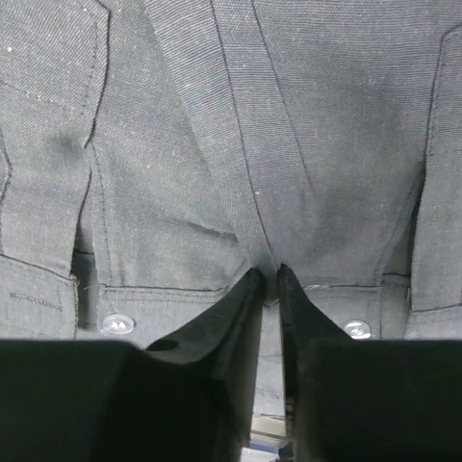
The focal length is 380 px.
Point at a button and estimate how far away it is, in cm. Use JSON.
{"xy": [118, 324], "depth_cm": 15.6}
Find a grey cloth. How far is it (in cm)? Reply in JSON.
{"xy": [386, 148], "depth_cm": 11.5}
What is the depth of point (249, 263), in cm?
13.8
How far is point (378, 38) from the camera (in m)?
0.094
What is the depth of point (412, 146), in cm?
11.4
